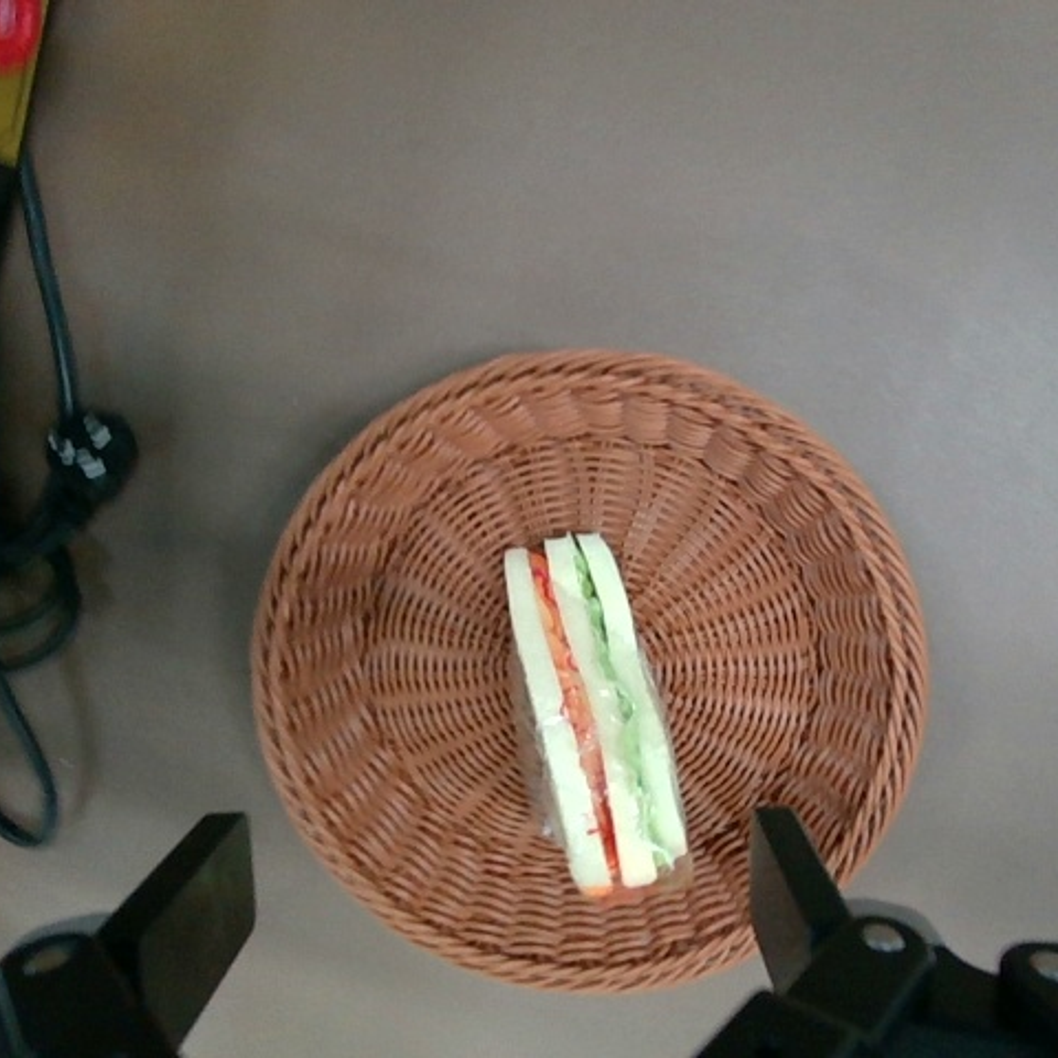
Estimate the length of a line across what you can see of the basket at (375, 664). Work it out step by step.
Actual span ≈ 29.0 cm
Edges: (325, 863), (851, 474)
Span in the image = √((851 − 325)² + (863 − 474)²) = 654 px
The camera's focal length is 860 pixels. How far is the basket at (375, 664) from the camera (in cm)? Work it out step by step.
Distance from the camera = focal length × actual span / span in the image = 860 × 29.0 / 654 = 38.1 cm
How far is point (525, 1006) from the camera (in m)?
0.463
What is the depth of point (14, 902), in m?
0.454
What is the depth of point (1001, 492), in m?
0.408
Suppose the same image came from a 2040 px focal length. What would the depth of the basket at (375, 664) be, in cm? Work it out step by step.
Distance from the camera = focal length × actual span / span in the image = 2040 × 29.0 / 654 = 90.5 cm
